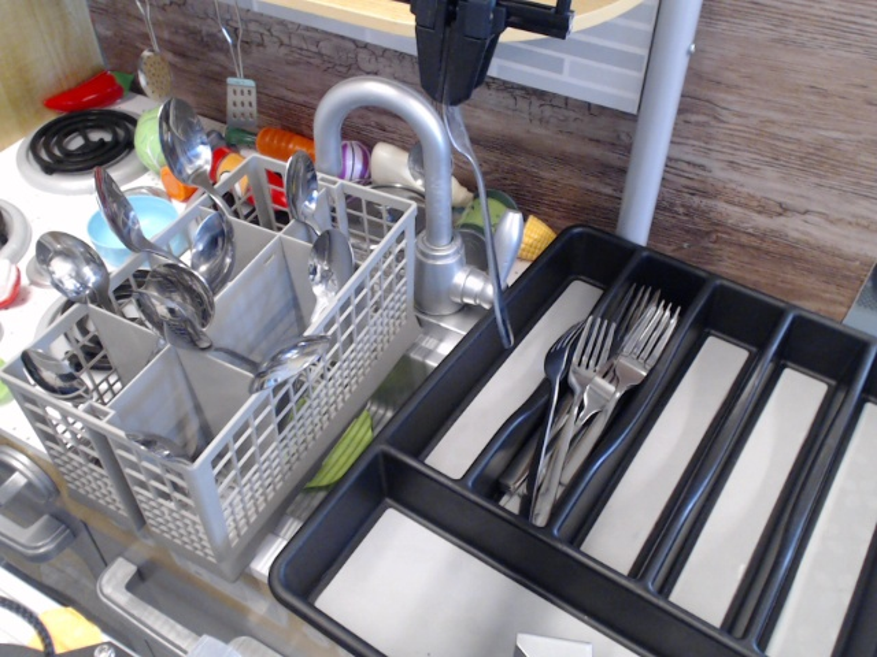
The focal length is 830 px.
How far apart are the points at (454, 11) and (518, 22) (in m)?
0.03
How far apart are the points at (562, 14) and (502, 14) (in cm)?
2.7
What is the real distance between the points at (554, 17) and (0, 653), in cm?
31.9
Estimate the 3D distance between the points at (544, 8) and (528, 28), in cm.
1.1
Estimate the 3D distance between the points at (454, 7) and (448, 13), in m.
0.004
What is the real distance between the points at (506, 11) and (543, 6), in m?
0.02
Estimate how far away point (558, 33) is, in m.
0.37
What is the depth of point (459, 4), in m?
0.38
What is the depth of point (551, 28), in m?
0.37
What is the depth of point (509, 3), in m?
0.37
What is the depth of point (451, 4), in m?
0.38
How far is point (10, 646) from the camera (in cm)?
26.0
